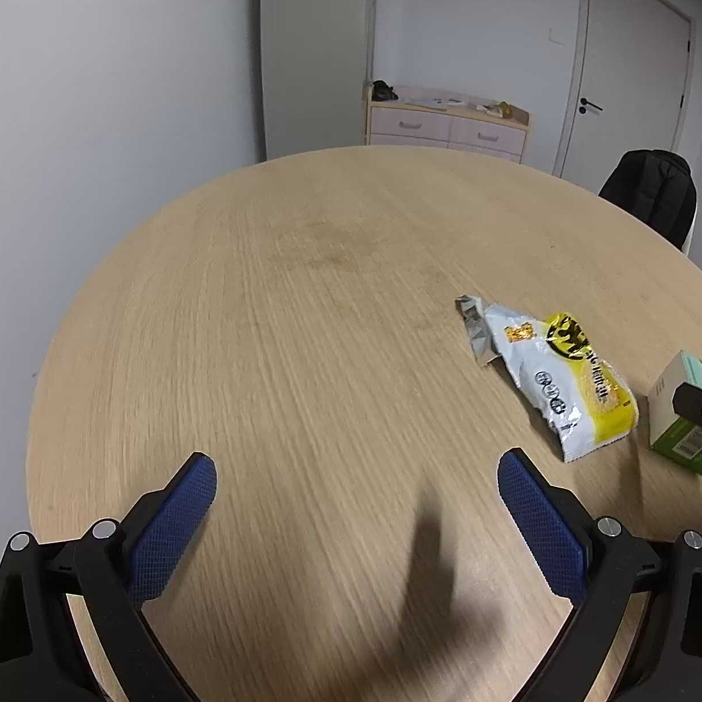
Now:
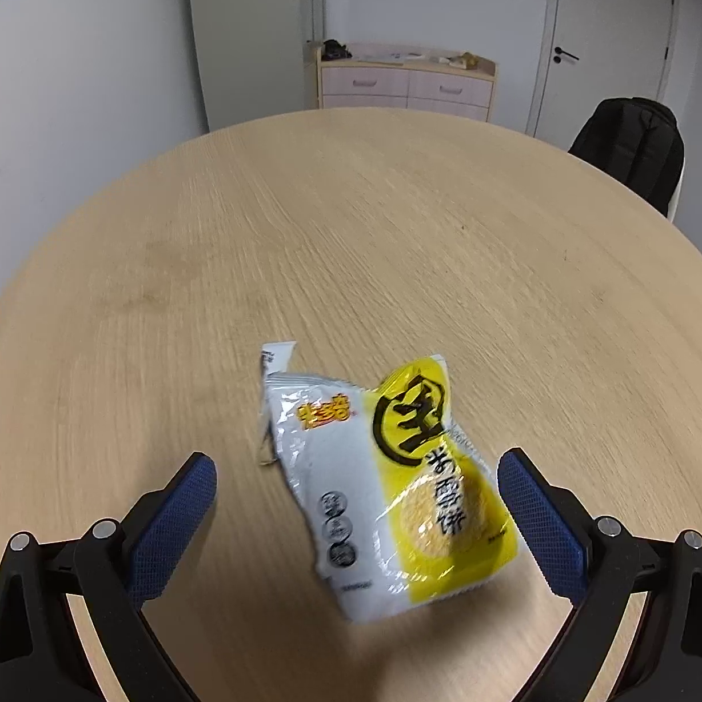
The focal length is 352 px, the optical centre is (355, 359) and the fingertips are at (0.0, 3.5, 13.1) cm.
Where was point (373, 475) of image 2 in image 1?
[560, 364]
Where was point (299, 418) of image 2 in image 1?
[506, 334]
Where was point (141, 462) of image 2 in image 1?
[379, 368]
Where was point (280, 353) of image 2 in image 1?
[476, 300]
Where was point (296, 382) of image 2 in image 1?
[500, 313]
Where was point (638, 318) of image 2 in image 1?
[670, 313]
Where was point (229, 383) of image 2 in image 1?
[437, 319]
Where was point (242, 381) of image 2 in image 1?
[447, 318]
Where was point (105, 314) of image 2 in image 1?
[289, 266]
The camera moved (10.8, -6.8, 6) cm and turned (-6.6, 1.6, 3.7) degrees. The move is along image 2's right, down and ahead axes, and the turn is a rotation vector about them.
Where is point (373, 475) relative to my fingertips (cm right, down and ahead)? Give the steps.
In image 1: (560, 364)
Lens distortion: too large to triangulate
Depth ≈ 12.3 cm
Right of the camera = (x - centre x) * depth / focal length = (373 - 355) * 12.3 / 352 = 0.6 cm
Down from the camera = (y - centre y) * depth / focal length = (475 - 359) * 12.3 / 352 = 4.1 cm
Offset = (right, down, depth) - fingertips = (0.6, 4.1, 12.3) - (0.0, 3.5, 13.1) = (0.6, 0.6, -0.8) cm
Is that point where the fingertips would close? yes
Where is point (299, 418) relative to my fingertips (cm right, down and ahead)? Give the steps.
In image 1: (506, 334)
Lens distortion: too large to triangulate
Depth ≈ 13.8 cm
Right of the camera = (x - centre x) * depth / focal length = (299 - 355) * 13.8 / 352 = -2.2 cm
Down from the camera = (y - centre y) * depth / focal length = (418 - 359) * 13.8 / 352 = 2.3 cm
Offset = (right, down, depth) - fingertips = (-2.2, 2.3, 13.8) - (0.0, 3.5, 13.1) = (-2.2, -1.2, 0.7) cm
Is that point where the fingertips would close? maybe
